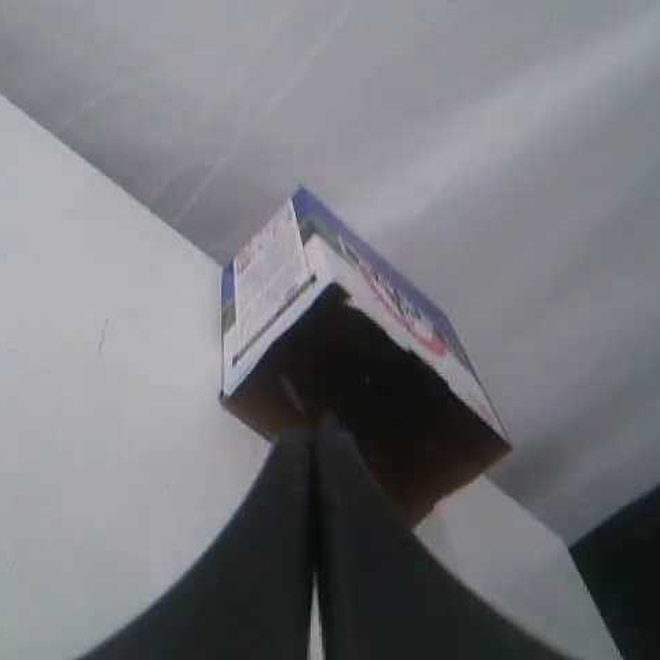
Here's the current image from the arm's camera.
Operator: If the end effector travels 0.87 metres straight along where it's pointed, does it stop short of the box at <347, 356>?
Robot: no
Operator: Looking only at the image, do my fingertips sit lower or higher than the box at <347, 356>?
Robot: lower
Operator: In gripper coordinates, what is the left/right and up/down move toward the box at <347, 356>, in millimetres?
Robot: 35 millimetres to the right; 161 millimetres down
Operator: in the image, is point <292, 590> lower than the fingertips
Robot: yes
